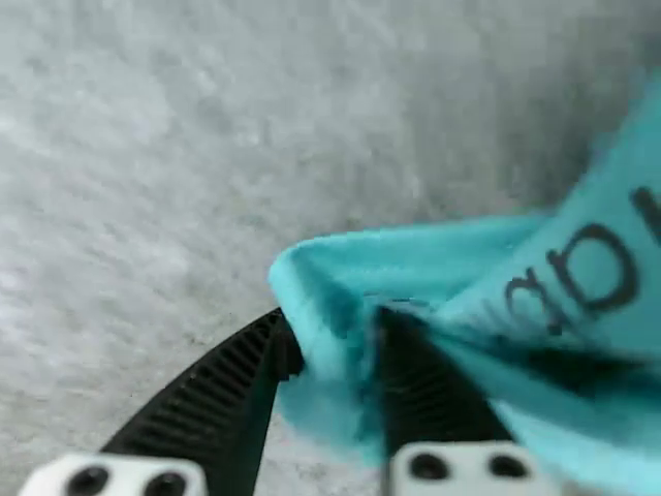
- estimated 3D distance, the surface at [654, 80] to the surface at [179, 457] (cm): 12.1
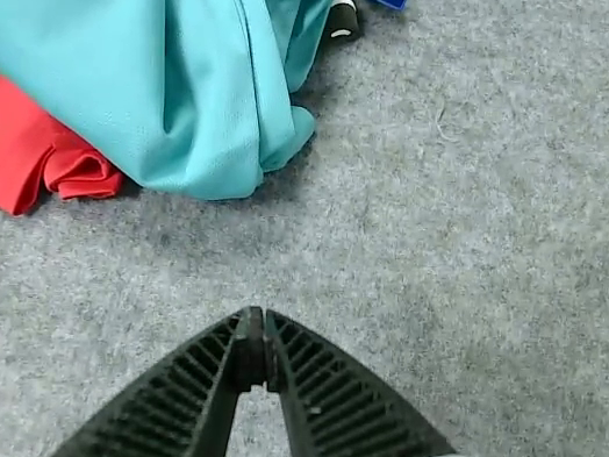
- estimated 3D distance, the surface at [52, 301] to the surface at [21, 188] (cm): 5.6
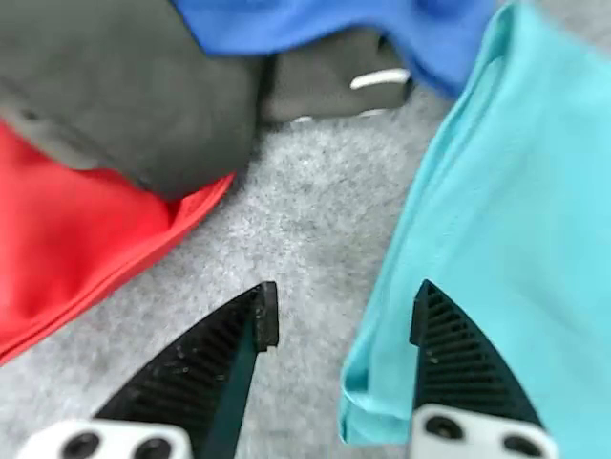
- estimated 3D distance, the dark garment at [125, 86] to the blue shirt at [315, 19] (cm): 5.1
